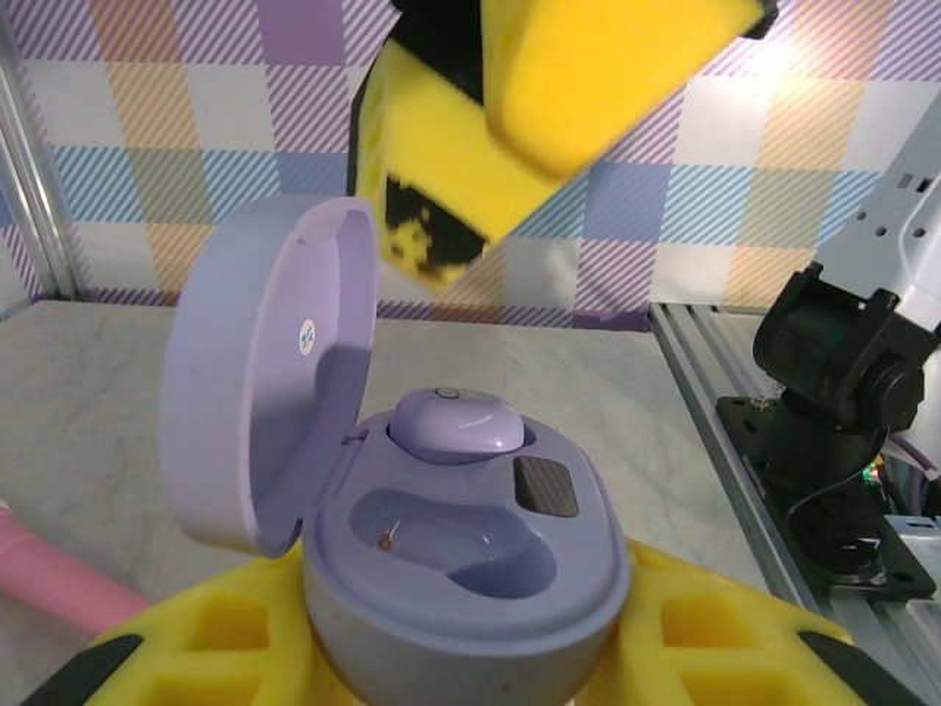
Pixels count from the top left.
the lilac earbud at (x=449, y=427) distance from lens: 8.4cm
the lilac earbud at (x=449, y=427) tip-to-tip length: 2.1cm
straight-line distance the lilac charging case at (x=491, y=602) to the lilac earbud at (x=449, y=427): 3.1cm
the lilac charging case at (x=491, y=602) observed depth: 5.6cm
